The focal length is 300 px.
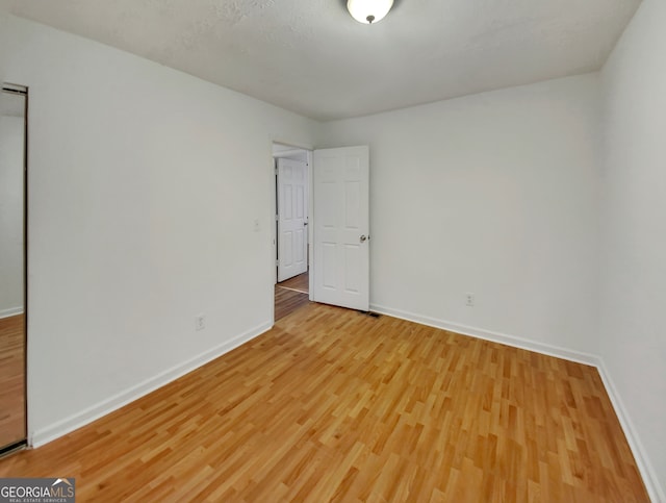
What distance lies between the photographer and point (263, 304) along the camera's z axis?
327cm

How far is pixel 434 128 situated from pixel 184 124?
2431 millimetres

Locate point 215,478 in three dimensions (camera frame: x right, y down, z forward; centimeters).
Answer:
(-59, 115, 151)

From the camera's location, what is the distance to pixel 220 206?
2.74 metres

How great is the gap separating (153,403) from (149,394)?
138 mm

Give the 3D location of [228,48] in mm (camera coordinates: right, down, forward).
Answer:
(-705, -1368, 2016)

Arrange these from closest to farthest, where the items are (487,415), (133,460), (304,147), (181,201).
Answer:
(133,460)
(487,415)
(181,201)
(304,147)

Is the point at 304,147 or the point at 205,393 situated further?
the point at 304,147

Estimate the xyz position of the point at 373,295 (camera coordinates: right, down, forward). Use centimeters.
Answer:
(51, 56, 383)

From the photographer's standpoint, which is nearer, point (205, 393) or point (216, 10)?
point (216, 10)

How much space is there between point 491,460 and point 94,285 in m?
2.59

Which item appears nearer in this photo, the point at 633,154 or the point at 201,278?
the point at 633,154

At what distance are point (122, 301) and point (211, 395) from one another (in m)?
0.92

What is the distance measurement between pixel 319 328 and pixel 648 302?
102 inches

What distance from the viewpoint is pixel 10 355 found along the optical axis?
5.62 feet

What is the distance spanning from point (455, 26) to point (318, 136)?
95.2 inches

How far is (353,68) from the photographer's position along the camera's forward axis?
91.0 inches

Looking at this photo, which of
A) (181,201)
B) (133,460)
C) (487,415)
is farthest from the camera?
(181,201)

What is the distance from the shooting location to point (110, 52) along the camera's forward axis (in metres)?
1.95

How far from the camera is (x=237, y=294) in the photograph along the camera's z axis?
296 centimetres

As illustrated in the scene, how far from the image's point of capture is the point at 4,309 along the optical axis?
1724mm

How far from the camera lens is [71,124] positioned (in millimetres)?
1798

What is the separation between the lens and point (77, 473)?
154cm
